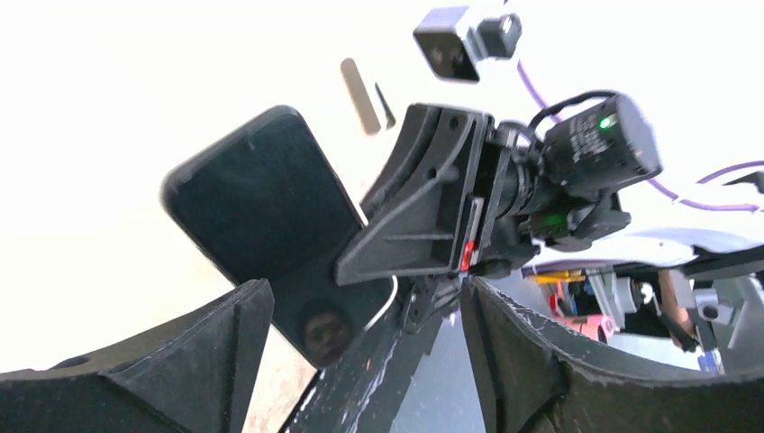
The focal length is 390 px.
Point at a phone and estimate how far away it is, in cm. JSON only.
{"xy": [256, 198], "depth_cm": 17.3}
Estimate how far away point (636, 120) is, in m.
0.247
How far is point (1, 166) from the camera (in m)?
0.226
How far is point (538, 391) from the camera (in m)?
0.084
